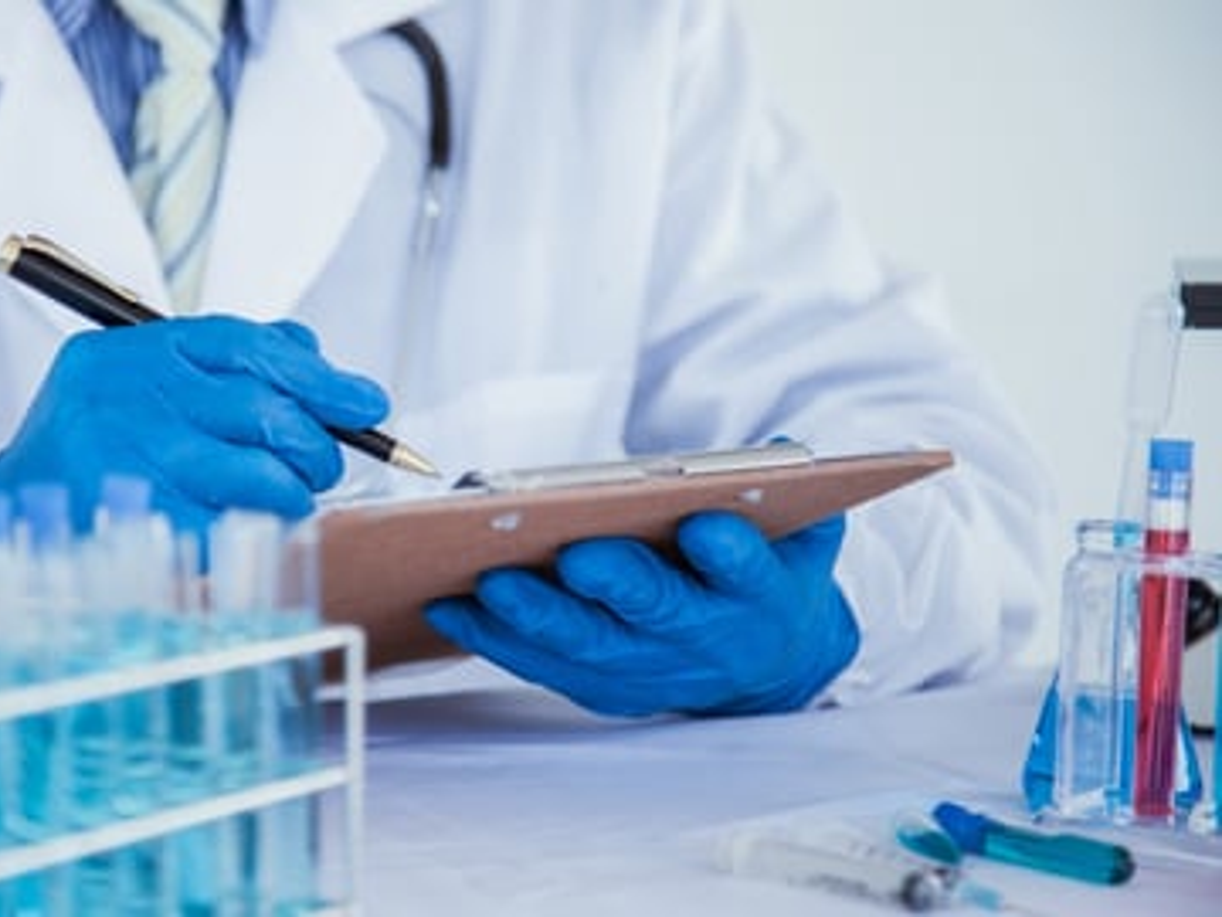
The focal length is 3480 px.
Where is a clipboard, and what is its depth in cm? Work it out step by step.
Pixel: (571, 511)
Edge pixels: (327, 579), (945, 450)
Span in the image = √((945 - 327)² + (579 - 450)²) = 631 px
Real span ≈ 17.7 cm
Distance from the camera = focal length × real span / span in the image = 3480 × 17.7 / 631 = 97.6 cm
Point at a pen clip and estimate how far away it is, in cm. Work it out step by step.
Pixel: (62, 263)
Edge pixels: (1, 242), (154, 310)
Span in the image = √((154 - 1)² + (310 - 242)²) = 167 px
Real span ≈ 5.0 cm
Distance from the camera = focal length × real span / span in the image = 3480 × 5.0 / 167 = 104.2 cm
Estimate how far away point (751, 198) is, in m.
1.369
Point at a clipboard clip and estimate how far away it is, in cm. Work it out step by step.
Pixel: (643, 466)
Edge pixels: (453, 487), (812, 453)
Span in the image = √((812 - 453)² + (487 - 453)²) = 361 px
Real span ≈ 10.5 cm
Distance from the camera = focal length × real span / span in the image = 3480 × 10.5 / 361 = 101.2 cm
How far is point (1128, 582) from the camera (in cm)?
100.5
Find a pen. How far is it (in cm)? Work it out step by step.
Pixel: (134, 310)
Edge pixels: (1, 246), (436, 477)
Span in the image = √((436 - 1)² + (477 - 246)²) = 493 px
Real span ≈ 14.9 cm
Distance from the camera = focal length × real span / span in the image = 3480 × 14.9 / 493 = 105.2 cm
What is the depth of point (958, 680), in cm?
125.5
